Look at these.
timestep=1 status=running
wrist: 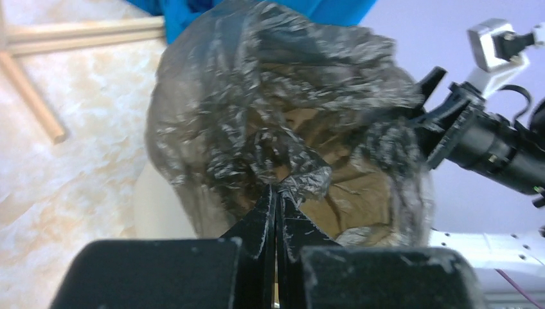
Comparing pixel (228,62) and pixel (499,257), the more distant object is pixel (499,257).
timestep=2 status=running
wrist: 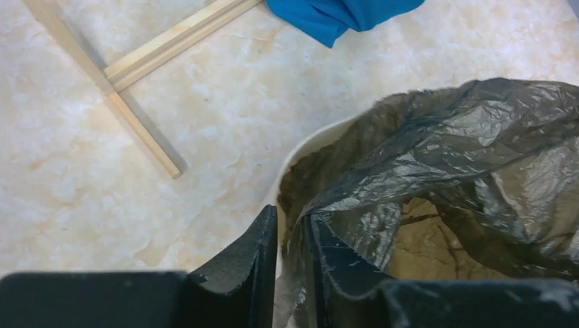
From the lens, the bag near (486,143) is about 17.2 centimeters away.
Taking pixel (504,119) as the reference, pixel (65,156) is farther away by 22.7 centimeters.
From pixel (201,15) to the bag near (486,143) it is 36.7 centimeters.
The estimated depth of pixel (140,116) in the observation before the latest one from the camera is 44.1 centimeters.
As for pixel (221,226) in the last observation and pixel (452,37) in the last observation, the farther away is pixel (452,37) in the last observation.
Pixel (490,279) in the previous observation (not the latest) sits 72.0 centimeters from the camera.
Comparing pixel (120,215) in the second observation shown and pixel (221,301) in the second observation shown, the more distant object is pixel (120,215) in the second observation shown.
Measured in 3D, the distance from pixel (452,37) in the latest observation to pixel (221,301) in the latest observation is 59.6 centimeters.
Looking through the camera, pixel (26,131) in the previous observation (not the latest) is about 34.3 centimeters away.
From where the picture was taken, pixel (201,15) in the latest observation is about 41.9 centimeters away.
